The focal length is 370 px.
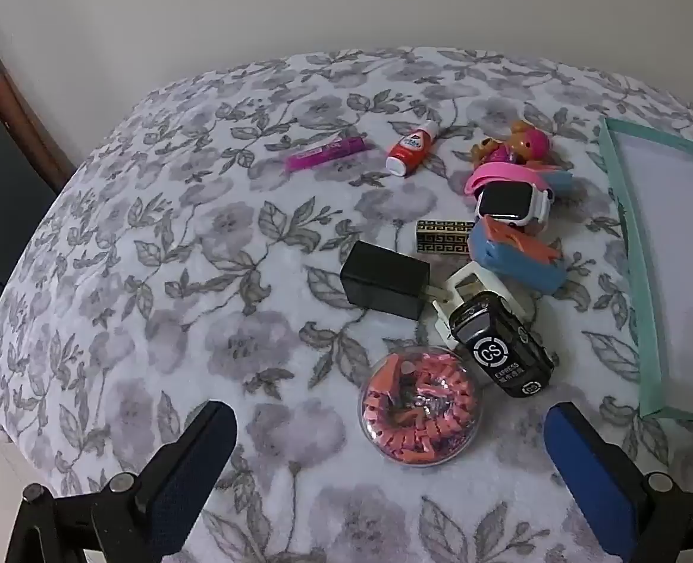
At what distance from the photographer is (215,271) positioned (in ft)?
1.024

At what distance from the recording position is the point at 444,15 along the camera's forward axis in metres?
0.432

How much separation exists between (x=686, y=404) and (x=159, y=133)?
72.9 centimetres

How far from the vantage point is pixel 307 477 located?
0.675 feet

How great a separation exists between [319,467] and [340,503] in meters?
0.026

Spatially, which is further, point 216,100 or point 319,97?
point 216,100

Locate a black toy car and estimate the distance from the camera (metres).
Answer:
(500, 349), 0.175 metres

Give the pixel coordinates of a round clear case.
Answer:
[420, 415]

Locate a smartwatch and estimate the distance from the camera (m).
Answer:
[511, 201], 0.226 m

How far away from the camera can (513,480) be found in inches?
6.93

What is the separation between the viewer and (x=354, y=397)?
0.228 meters

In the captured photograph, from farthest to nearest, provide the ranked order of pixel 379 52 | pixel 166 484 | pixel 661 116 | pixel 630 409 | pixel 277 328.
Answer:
pixel 379 52
pixel 661 116
pixel 277 328
pixel 630 409
pixel 166 484

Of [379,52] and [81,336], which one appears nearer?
[81,336]

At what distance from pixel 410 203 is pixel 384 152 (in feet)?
0.252

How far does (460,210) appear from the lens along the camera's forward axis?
0.289m

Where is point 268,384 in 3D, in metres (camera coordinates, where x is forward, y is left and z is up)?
(0.246, 0.056, -0.071)

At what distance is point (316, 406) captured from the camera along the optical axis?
0.755ft

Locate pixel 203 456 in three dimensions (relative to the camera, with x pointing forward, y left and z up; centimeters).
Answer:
(8.8, 4.1, -4.8)

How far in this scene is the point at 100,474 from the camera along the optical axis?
23.1 centimetres

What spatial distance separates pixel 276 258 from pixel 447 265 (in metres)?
0.139
